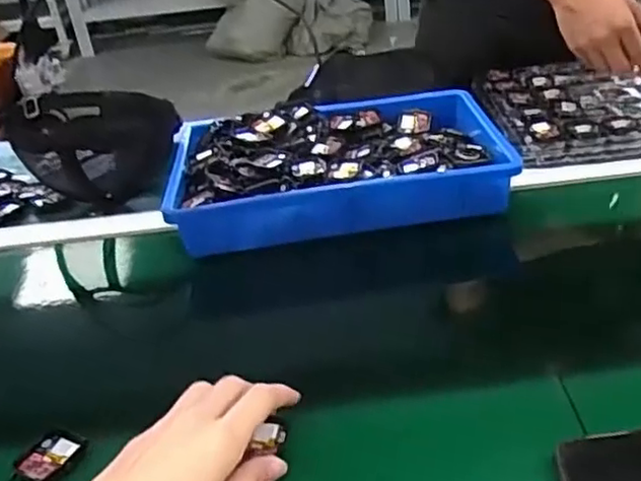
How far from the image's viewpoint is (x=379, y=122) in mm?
863

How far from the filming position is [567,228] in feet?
3.262

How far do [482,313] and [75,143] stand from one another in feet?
2.813

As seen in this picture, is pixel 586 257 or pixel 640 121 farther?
pixel 586 257

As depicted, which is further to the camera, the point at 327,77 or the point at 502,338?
the point at 502,338

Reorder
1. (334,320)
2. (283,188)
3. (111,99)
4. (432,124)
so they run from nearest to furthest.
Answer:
(283,188) → (111,99) → (432,124) → (334,320)

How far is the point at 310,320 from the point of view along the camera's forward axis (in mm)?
1211

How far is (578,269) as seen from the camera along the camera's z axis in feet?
4.425

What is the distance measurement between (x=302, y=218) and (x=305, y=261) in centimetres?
46.8

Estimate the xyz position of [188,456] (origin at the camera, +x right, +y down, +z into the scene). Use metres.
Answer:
(-0.077, 0.126, 0.401)

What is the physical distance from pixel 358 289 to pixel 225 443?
845 millimetres

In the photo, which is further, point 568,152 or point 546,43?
point 546,43

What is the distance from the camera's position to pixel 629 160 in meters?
0.804

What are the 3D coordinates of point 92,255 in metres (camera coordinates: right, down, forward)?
(-0.318, 0.020, 0.973)

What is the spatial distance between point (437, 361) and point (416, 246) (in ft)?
0.810

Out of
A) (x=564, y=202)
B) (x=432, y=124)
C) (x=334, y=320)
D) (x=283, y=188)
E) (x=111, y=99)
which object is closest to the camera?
(x=283, y=188)

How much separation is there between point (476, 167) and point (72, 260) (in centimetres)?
56.9

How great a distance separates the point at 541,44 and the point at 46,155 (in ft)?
2.374

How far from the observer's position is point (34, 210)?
84.7 cm

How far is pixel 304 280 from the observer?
1173 millimetres

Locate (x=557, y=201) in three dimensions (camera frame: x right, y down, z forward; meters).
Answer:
(0.355, -0.059, 0.979)

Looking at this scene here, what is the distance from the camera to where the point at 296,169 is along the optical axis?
72.0cm

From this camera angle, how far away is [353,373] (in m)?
1.276
